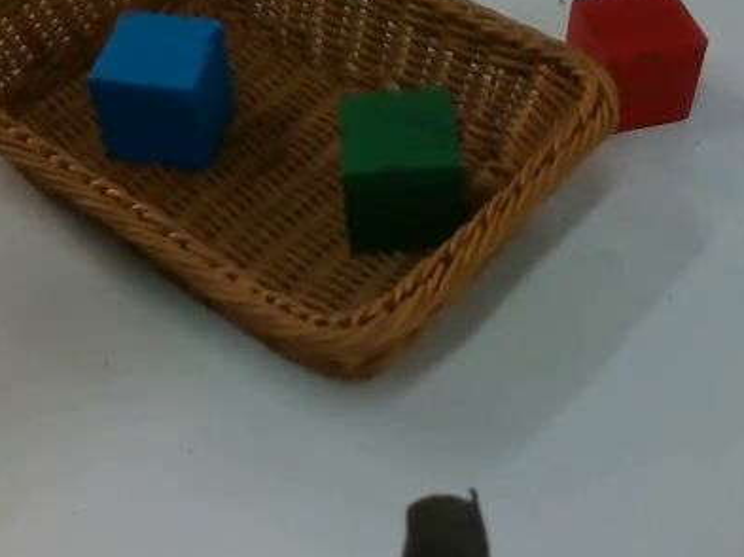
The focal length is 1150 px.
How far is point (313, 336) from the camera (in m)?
0.41
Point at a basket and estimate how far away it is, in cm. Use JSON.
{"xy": [324, 21], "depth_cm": 58.3}
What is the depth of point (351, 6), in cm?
56.9
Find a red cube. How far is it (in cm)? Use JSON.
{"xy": [638, 31], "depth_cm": 54.2}
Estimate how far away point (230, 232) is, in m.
0.52
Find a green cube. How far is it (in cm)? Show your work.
Pixel: (404, 171)
Edges: (398, 89), (408, 248)
Size in pixels = √((408 - 398)² + (248 - 89)²) = 159 px
Physical size ≈ 6.9 cm
Distance = focal length × physical size / size in pixels = 1150 × 6.9 / 159 = 49.9 cm
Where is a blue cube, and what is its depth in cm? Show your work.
Pixel: (159, 76)
Edges: (155, 163), (168, 16)
Size in pixels = √((168 - 155)² + (163 - 16)²) = 148 px
Physical size ≈ 6.8 cm
Distance = focal length × physical size / size in pixels = 1150 × 6.8 / 148 = 52.8 cm
